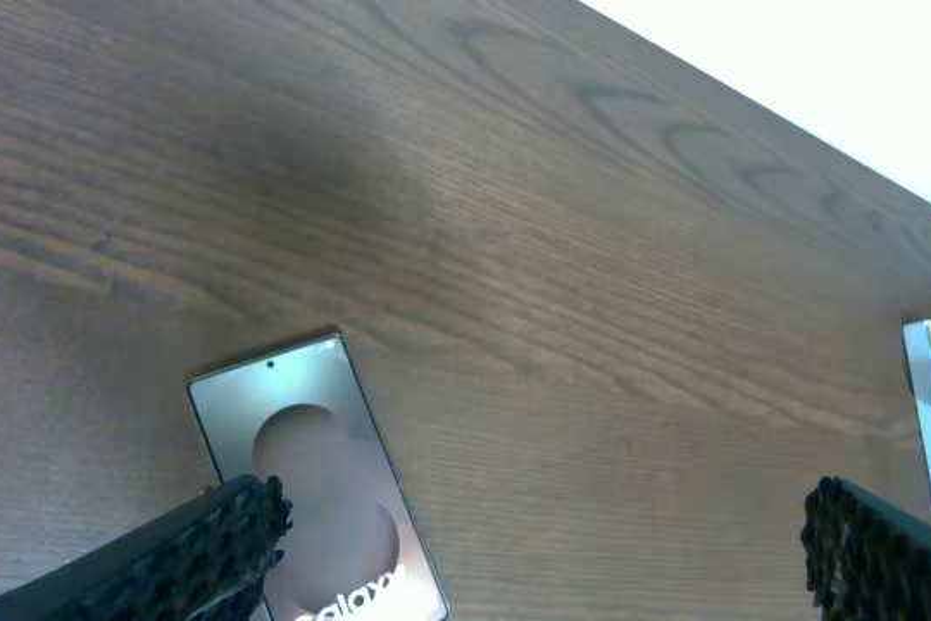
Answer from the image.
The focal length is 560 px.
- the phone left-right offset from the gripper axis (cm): 13.2 left
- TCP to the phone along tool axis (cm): 16.1
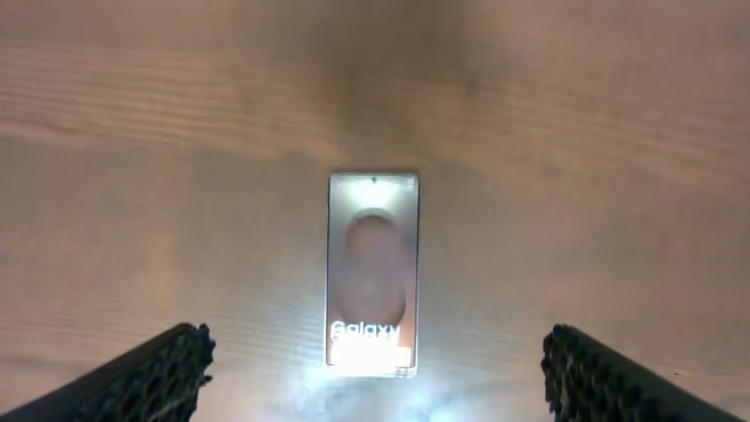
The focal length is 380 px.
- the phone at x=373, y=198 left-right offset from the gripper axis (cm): 0.4 left
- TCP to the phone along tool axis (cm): 22.1
